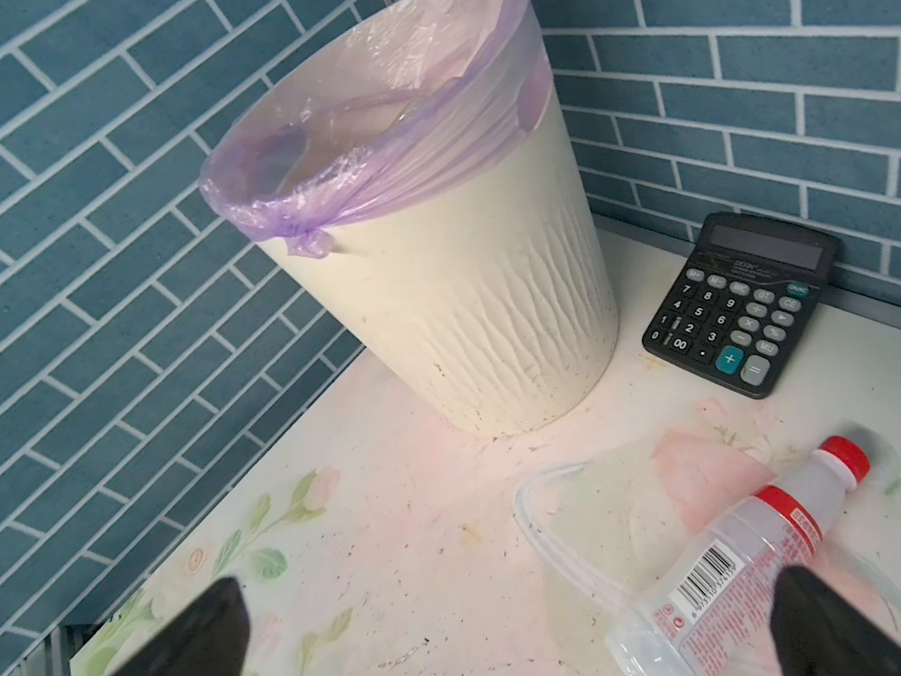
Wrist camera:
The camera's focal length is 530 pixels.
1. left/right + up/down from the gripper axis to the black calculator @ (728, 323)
Right 20.0 cm / down 14.2 cm.
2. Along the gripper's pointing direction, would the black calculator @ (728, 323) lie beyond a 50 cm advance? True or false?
False.
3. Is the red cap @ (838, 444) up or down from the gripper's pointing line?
Down.
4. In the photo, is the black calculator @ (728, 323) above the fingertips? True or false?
True.
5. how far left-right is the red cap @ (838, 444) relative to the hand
Right 23.0 cm.
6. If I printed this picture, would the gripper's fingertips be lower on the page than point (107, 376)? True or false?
True.
